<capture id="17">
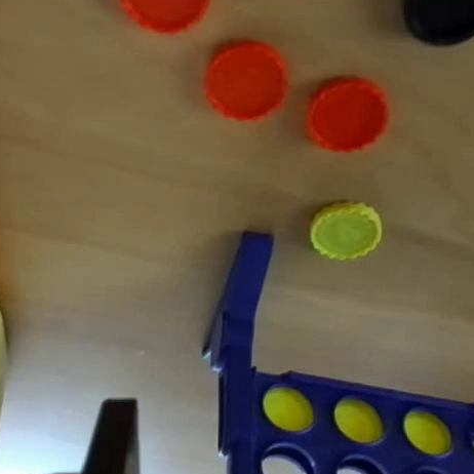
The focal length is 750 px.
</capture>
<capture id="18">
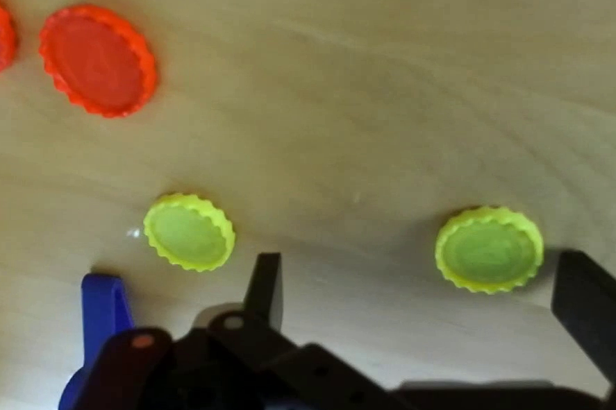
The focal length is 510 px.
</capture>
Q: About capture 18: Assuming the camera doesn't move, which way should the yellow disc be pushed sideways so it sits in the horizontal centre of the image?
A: right
